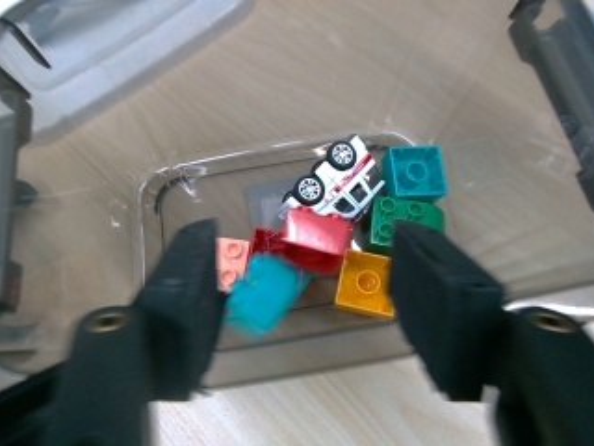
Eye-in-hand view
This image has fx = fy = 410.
Q1. Seen from the camera, which direction should I sweep my arm to get from the orange brick @ x=364, y=283 over to the teal block @ x=266, y=296: right or left?
A1. left

Q2. Moving the center of a region of interest from the orange brick @ x=364, y=283 over to the salmon brick @ x=232, y=262, is the horizontal move to the right or left?
A2. left

